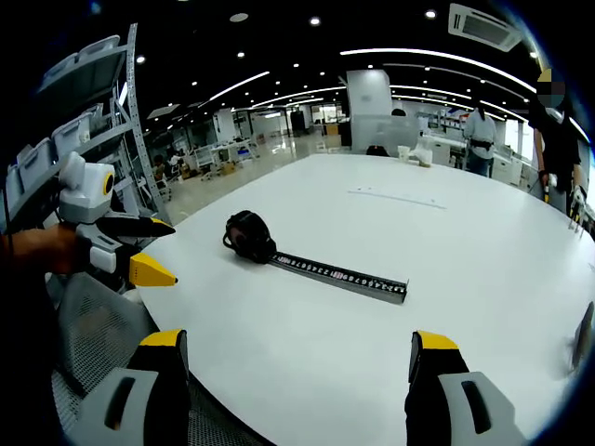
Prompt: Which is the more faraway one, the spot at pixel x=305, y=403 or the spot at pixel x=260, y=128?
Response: The spot at pixel x=260, y=128

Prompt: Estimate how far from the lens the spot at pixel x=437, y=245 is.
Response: 0.31 metres

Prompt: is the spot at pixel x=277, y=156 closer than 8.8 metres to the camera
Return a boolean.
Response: True

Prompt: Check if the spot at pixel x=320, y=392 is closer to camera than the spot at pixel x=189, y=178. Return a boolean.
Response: True

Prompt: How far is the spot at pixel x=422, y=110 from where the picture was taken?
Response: 4.25 metres

